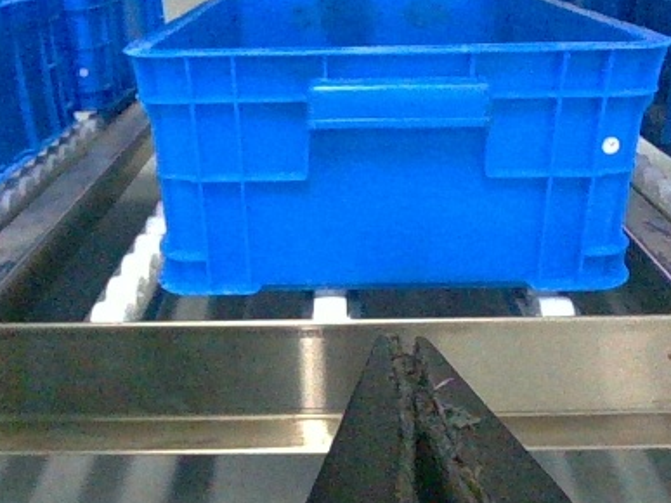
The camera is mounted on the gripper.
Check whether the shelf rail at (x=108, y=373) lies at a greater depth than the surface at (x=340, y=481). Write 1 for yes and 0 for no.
1
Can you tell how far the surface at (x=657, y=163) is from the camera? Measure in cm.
Somewhere near 76.1 cm.
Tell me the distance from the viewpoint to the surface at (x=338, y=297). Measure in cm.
The depth is 48.1 cm.
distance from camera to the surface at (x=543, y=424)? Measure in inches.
That's 17.8 in.
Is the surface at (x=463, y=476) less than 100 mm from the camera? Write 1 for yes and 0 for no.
1
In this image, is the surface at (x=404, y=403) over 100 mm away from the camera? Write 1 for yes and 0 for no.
0
